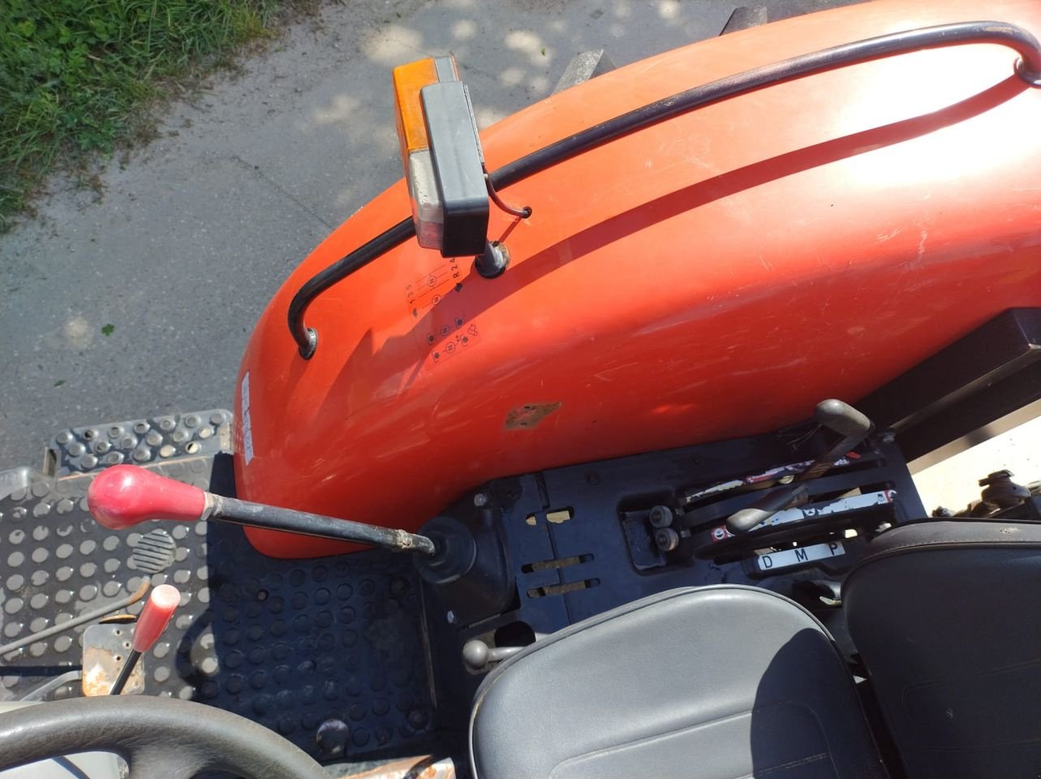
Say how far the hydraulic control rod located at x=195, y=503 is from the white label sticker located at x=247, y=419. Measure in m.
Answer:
0.373 m
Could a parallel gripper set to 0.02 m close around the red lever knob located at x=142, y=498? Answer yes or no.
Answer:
no
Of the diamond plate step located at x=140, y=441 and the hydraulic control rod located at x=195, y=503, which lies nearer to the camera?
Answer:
the hydraulic control rod
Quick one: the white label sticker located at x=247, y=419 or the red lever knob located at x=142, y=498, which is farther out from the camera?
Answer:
the white label sticker
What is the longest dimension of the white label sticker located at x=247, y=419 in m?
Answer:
0.111 m
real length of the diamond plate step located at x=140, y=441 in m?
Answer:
0.257 m
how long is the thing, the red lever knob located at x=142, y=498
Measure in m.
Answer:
0.102 m
